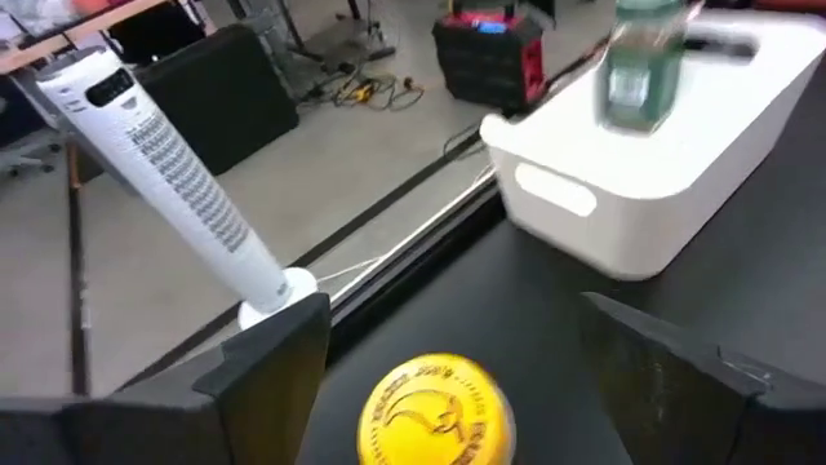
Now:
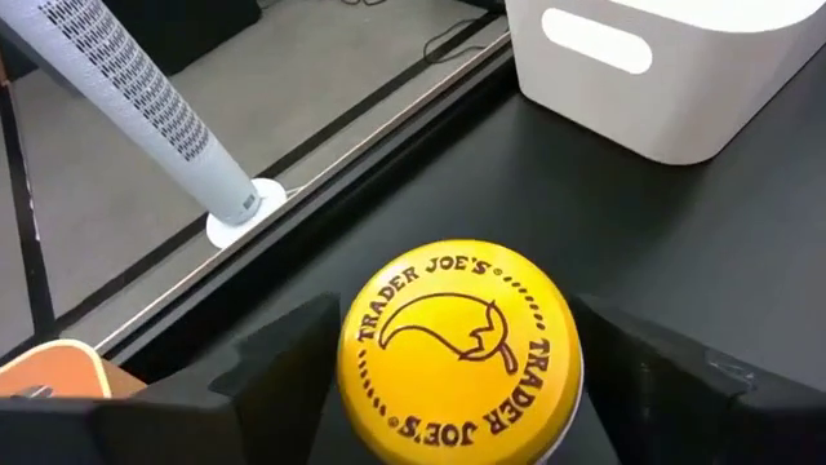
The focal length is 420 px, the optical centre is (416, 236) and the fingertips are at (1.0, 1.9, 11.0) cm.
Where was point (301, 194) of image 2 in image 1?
[338, 299]
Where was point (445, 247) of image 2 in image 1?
[429, 359]
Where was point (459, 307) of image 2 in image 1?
[433, 399]
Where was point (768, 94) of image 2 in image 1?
[694, 227]
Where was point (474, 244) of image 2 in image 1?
[447, 358]
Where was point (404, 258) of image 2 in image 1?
[403, 367]
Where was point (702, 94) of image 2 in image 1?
[633, 234]
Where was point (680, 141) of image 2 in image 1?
[628, 265]
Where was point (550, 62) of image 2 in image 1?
[526, 201]
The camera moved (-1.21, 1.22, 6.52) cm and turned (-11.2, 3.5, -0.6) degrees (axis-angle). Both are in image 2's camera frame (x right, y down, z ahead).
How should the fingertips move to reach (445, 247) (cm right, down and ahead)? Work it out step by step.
Same point in image 1: (429, 359)
Lens distortion: small
Corrected for the turn = (429, 359) rotated by (11.2, -3.5, 0.6) degrees = (402, 274)
Disparity in x = 402 − 445 = -43 px
Pixels from centre = 402 − 416 = -14 px
Depth = (focal length × move right − pixels from centre × move ahead) / disparity = (420 × (-1.21) − (-14) × 6.52) / (-43) = (-508.2 − (-91.28)) / (-43) = -416.92 / (-43) = 9.7 cm
Right of the camera = (x − centre x) × depth / focal length = (445 − 416) × 9.7 / 420 = 0.7 cm
Down from the camera = (y − centre y) × depth / focal length = (247 − 236) × 9.7 / 420 = 0.3 cm
Offset = (right, down, depth) − fingertips = (0.7, 0.3, 9.7) − (1.0, 1.9, 11.0) = (-0.3, -1.6, -1.3) cm
Is that point where the fingertips would close? no
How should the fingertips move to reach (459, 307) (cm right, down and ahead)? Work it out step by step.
Same point in image 1: (433, 399)
Lens distortion: small
Corrected for the turn = (433, 399) rotated by (11.2, -3.5, 0.6) degrees = (406, 310)
Disparity in x = 406 − 459 = -53 px
Pixels from centre = 406 − 416 = -10 px
Depth = (focal length × move right − pixels from centre × move ahead) / disparity = (420 × (-1.21) − (-10) × 6.52) / (-53) = (-508.2 − (-65.2)) / (-53) = -443 / (-53) = 8.4 cm
Right of the camera = (x − centre x) × depth / focal length = (459 − 416) × 8.4 / 420 = 0.9 cm
Down from the camera = (y − centre y) × depth / focal length = (307 − 236) × 8.4 / 420 = 1.4 cm
Offset = (right, down, depth) − fingertips = (0.9, 1.4, 8.4) − (1.0, 1.9, 11.0) = (-0.1, -0.5, -2.6) cm
Is that point where the fingertips would close? maybe
